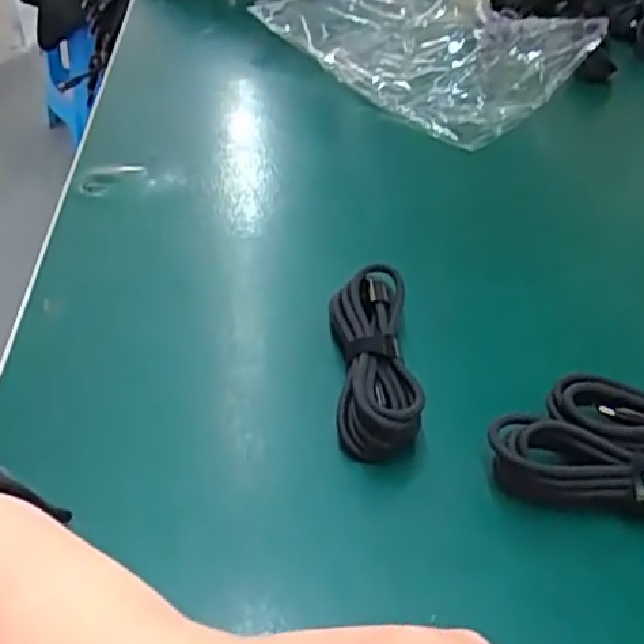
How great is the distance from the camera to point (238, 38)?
0.729 metres

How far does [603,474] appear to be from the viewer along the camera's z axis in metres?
0.289

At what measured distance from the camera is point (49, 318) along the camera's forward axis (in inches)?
15.10

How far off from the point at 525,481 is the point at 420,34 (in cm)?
50.5

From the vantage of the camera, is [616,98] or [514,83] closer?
[514,83]

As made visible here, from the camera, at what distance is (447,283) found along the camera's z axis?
1.882 feet

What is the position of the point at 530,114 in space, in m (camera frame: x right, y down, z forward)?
(0.157, -0.156, 0.570)

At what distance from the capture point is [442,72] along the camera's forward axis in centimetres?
62.7

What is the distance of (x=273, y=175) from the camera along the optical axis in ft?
1.684

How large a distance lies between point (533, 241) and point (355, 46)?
25.5 centimetres

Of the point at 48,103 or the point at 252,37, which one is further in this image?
the point at 48,103

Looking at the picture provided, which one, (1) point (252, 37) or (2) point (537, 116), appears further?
(1) point (252, 37)

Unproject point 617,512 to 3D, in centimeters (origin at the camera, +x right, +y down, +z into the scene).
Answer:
(11.2, 7.2, 28.7)

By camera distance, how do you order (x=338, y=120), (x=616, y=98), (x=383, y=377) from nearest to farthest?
(x=383, y=377), (x=338, y=120), (x=616, y=98)

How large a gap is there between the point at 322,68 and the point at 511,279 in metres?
0.237

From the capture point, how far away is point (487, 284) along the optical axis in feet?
1.877

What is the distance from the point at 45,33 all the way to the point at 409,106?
1735 mm

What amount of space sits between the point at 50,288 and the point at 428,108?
335 millimetres

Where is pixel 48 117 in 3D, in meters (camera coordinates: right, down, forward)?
(-0.809, -0.605, 2.286)

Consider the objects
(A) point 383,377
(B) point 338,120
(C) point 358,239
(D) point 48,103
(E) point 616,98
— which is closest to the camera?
(A) point 383,377

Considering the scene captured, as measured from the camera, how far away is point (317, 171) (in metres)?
0.552

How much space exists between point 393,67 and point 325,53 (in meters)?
0.061

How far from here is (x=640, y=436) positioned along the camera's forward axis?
308 millimetres
